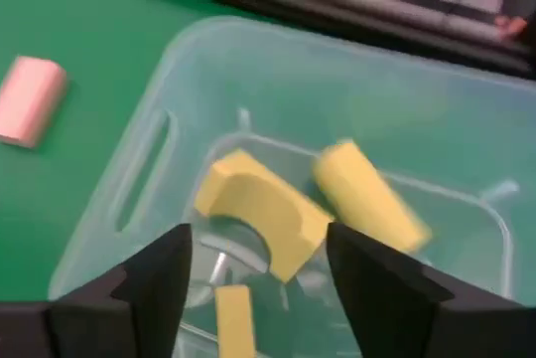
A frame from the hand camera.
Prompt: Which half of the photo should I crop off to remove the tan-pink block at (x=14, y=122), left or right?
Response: left

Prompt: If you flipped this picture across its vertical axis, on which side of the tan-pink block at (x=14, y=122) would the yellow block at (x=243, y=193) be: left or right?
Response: left

